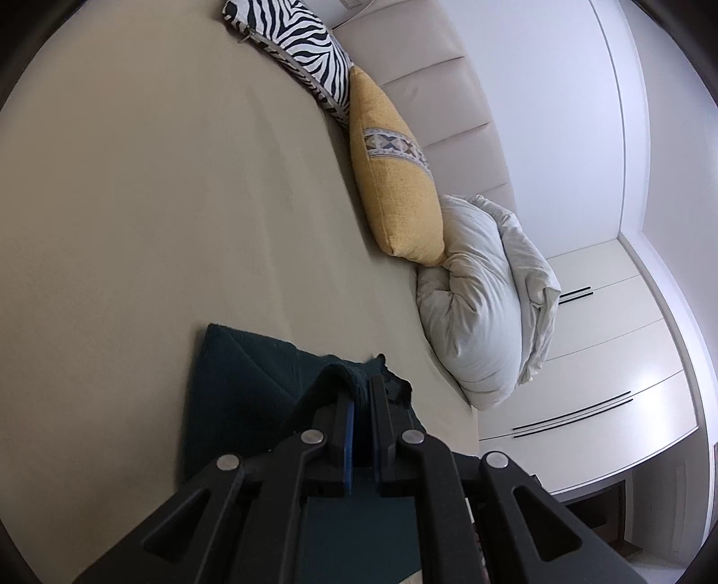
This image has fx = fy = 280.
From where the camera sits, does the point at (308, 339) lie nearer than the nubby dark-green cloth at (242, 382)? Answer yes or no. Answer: no
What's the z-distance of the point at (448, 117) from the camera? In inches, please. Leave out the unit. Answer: 45.1
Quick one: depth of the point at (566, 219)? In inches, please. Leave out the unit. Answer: 63.4
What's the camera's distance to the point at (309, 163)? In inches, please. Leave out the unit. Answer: 11.7
